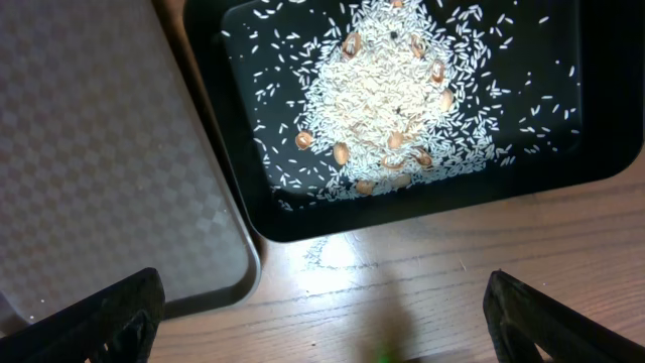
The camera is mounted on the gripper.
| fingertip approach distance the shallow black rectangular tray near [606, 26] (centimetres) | 16.3 |
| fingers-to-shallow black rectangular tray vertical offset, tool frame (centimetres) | up 7.4 |
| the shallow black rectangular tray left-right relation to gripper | right |
